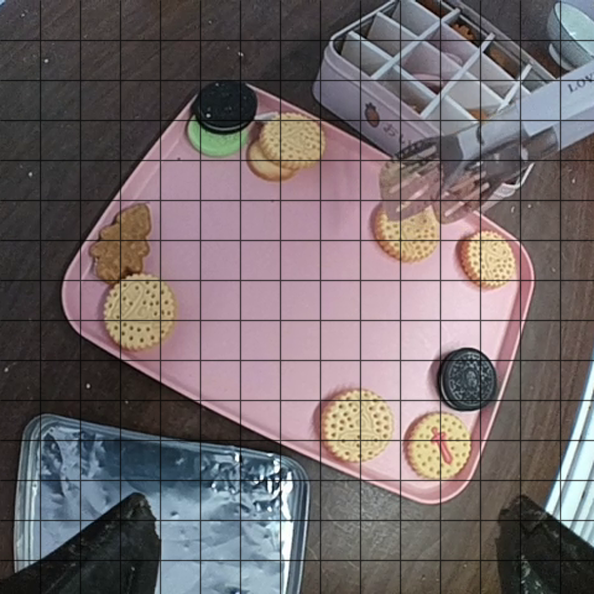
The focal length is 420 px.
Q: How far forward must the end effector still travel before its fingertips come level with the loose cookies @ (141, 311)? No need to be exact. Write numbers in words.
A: one hundred fifty-two millimetres
